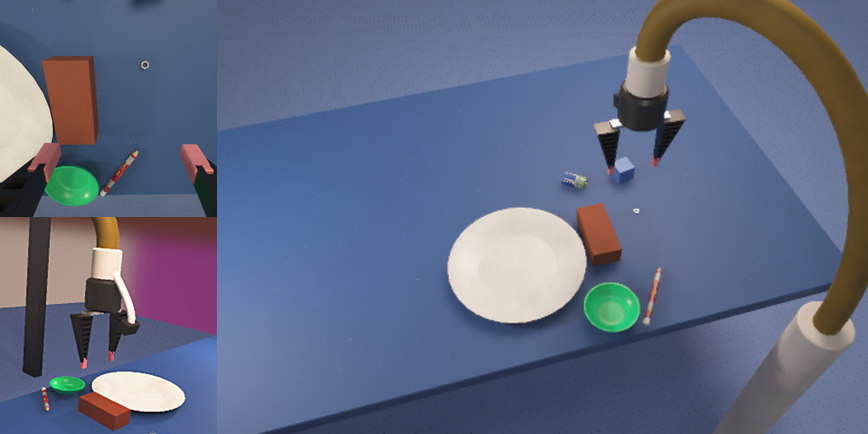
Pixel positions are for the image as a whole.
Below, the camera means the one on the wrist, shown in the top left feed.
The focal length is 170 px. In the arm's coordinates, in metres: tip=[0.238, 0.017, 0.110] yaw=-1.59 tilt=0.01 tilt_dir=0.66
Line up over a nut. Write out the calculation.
Nut: at (146, 66)
Spot straight below the gripper: (121, 80)
Offset right in the image ≈ 0.033 m
Offset up in the image ≈ 0.020 m
Image right, in the arm's axes = (cos(yaw), sin(yaw)) = (cos(-1.59), sin(-1.59)) = (-0.019, -1.000)
Image up, in the arm's axes = (-sin(yaw), cos(yaw)) = (1.000, -0.019)
Move = offset right · image right + offset up · image up = 0.033 · (-0.019, -1.000) + 0.020 · (1.000, -0.019) = (0.019, -0.033) m
Target = tip + move = (0.238, 0.017) + (0.019, -0.033) = (0.257, -0.016) m
Distance to move = √(0.019² + (-0.033)²) = 0.038 m
Lined up before moving (within 0.02 m)? 0.038 ≥ 0.02, so no
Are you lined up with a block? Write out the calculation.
Block: at (73, 98)
Spot straight below the gripper: (121, 80)
Offset right in the image ≈ -0.062 m
Offset up in the image ≈ -0.014 m
Image right, in the arm's axes = (cos(yaw), sin(yaw)) = (cos(-1.59), sin(-1.59)) = (-0.019, -1.000)
Image up, in the arm's axes = (-sin(yaw), cos(yaw)) = (1.000, -0.019)
Move = offset right · image right + offset up · image up = -0.062 · (-0.019, -1.000) + (-0.014) · (1.000, -0.019) = (-0.013, 0.062) m
Target = tip + move = (0.238, 0.017) + (-0.013, 0.062) = (0.225, 0.079) m
Distance to move = √((-0.013)² + 0.062²) = 0.063 m
Lined up (within 0.02 m)? 0.063 ≥ 0.02, so no
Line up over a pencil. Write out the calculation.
Pencil: at (119, 173)
Spot straight below the gripper: (121, 80)
Offset right in the image ≈ -0.003 m
Offset up in the image ≈ -0.165 m
Image right, in the arm's axes = (cos(yaw), sin(yaw)) = (cos(-1.59), sin(-1.59)) = (-0.019, -1.000)
Image up, in the arm's axes = (-sin(yaw), cos(yaw)) = (1.000, -0.019)
Move = offset right · image right + offset up · image up = -0.003 · (-0.019, -1.000) + (-0.165) · (1.000, -0.019) = (-0.165, 0.006) m
Target = tip + move = (0.238, 0.017) + (-0.165, 0.006) = (0.073, 0.023) m
Distance to move = √((-0.165)² + 0.006²) = 0.165 m
Lined up before moving (within 0.02 m)? 0.165 ≥ 0.02, so no
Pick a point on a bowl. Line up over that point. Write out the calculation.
Bowl: at (72, 185)
Spot straight below the gripper: (121, 80)
Offset right in the image ≈ -0.092 m
Offset up in the image ≈ -0.203 m
Image right, in the arm's axes = (cos(yaw), sin(yaw)) = (cos(-1.59), sin(-1.59)) = (-0.019, -1.000)
Image up, in the arm's axes = (-sin(yaw), cos(yaw)) = (1.000, -0.019)
Move = offset right · image right + offset up · image up = -0.092 · (-0.019, -1.000) + (-0.203) · (1.000, -0.019) = (-0.201, 0.096) m
Target = tip + move = (0.238, 0.017) + (-0.201, 0.096) = (0.037, 0.113) m
Distance to move = √((-0.201)² + 0.096²) = 0.223 m
Lined up before moving (within 0.02 m)? 0.223 ≥ 0.02, so no
